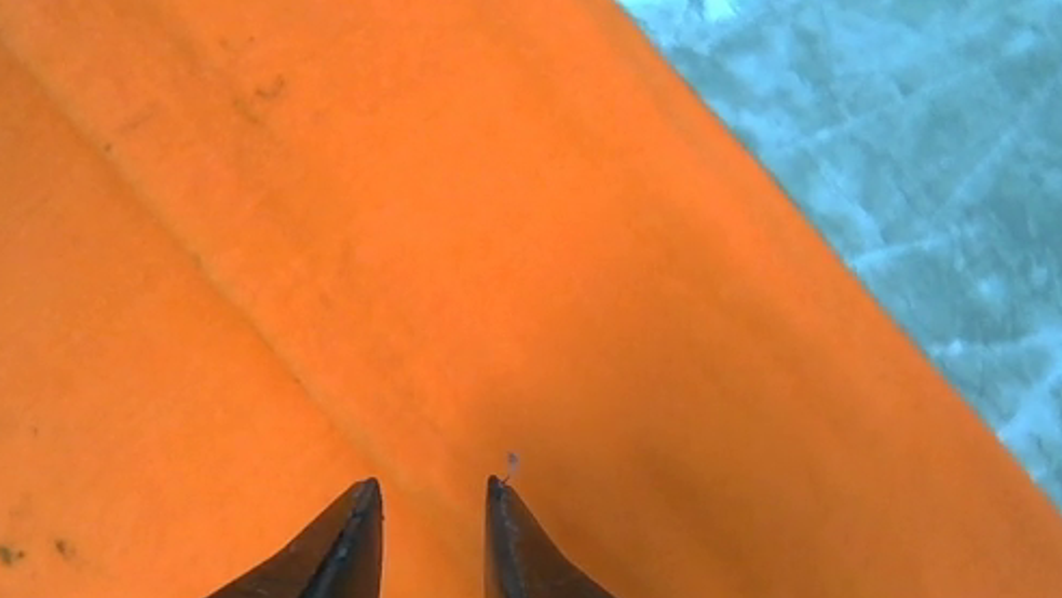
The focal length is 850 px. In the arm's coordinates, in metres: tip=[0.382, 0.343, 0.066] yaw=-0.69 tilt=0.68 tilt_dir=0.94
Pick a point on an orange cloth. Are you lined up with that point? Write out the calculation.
Orange cloth: at (191, 208)
Where the gripper would land, going straight down: (448, 441)
Error right in the picture ≈ -0.055 m
Error up in the picture ≈ 0.051 m
Picture right, in the arm's axes = (cos(yaw), sin(yaw)) = (cos(-0.69), sin(-0.69)) = (0.771, -0.637)
Picture up, in the arm's axes = (-sin(yaw), cos(yaw)) = (0.637, 0.771)
Move = error right · picture right + error up · picture up = -0.055 · (0.771, -0.637) + 0.051 · (0.637, 0.771) = (-0.010, 0.074) m
Target = tip + move = (0.382, 0.343) + (-0.010, 0.074) = (0.372, 0.417) m
Distance to move = √((-0.010)² + 0.074²) = 0.075 m
Lined up (within 0.02 m)? 0.075 ≥ 0.02, so no
